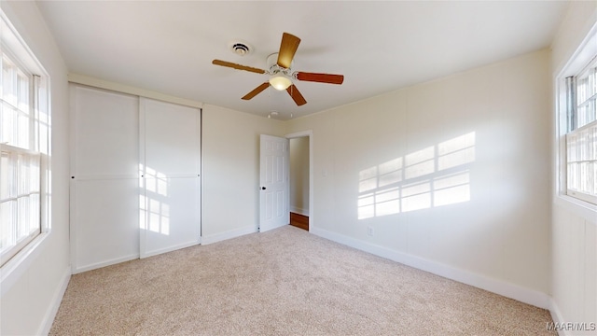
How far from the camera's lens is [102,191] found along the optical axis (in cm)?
269

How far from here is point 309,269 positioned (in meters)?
2.64

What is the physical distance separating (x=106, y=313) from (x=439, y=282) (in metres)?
3.27

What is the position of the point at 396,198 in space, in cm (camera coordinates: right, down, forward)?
(135, 42, 289)

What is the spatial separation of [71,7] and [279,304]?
109 inches

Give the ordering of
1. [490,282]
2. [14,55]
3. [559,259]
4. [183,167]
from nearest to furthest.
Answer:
1. [14,55]
2. [559,259]
3. [490,282]
4. [183,167]

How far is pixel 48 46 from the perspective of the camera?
1.69 m

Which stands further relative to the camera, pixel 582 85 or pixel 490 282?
pixel 490 282

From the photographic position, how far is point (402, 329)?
5.49 feet

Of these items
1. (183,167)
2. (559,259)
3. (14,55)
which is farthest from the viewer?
(183,167)

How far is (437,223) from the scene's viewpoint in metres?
2.53

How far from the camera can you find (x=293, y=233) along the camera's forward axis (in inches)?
158

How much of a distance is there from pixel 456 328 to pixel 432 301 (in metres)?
0.32

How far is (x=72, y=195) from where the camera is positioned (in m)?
2.49

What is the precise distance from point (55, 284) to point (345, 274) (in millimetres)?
2815

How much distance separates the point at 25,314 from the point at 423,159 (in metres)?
3.65

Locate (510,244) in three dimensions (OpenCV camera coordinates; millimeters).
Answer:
(2074, 743, 2062)

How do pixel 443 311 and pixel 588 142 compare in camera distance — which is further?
pixel 443 311

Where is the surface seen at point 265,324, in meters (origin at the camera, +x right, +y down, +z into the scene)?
(-0.27, 1.27, 1.71)

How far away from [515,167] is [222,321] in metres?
3.02

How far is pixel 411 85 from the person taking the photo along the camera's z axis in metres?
2.70

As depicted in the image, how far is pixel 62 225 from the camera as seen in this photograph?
2.15 meters
